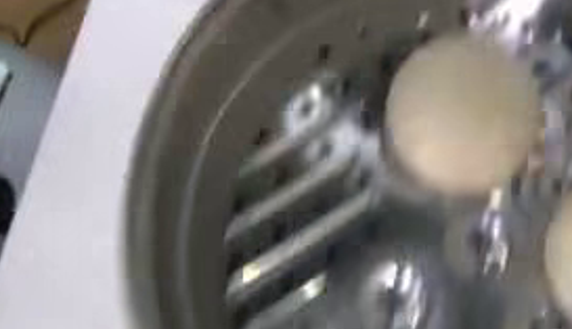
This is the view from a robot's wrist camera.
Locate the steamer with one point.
(156,206)
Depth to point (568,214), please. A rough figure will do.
31 centimetres.
